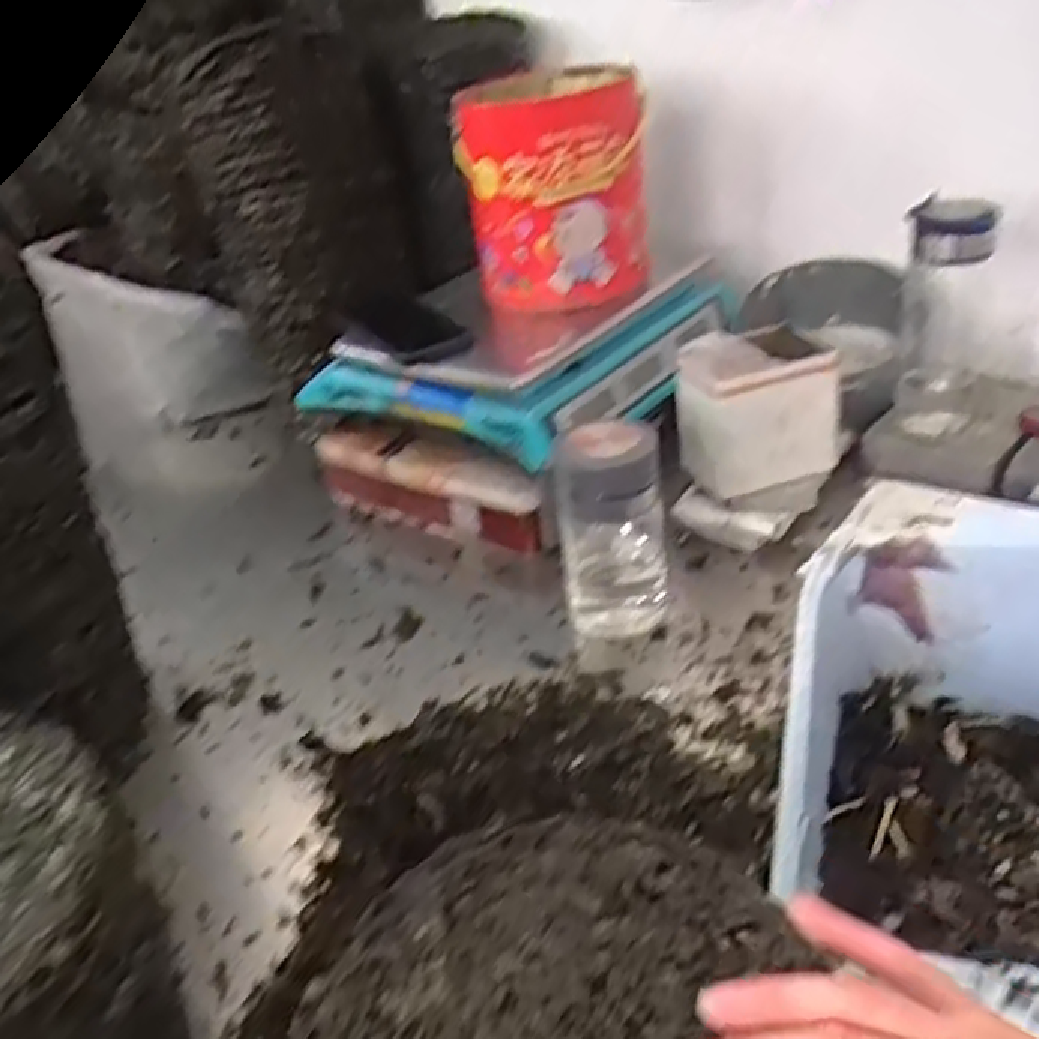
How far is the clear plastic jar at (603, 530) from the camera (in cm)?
75.4
